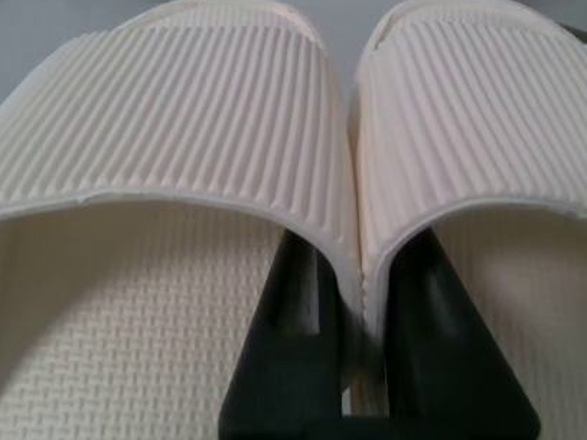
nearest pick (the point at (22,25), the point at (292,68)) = point at (292,68)
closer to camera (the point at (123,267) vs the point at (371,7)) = point at (123,267)
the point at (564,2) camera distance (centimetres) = 37.1
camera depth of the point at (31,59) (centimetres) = 95.1
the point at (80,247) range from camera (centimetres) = 13.1
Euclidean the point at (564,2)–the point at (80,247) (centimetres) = 41.3
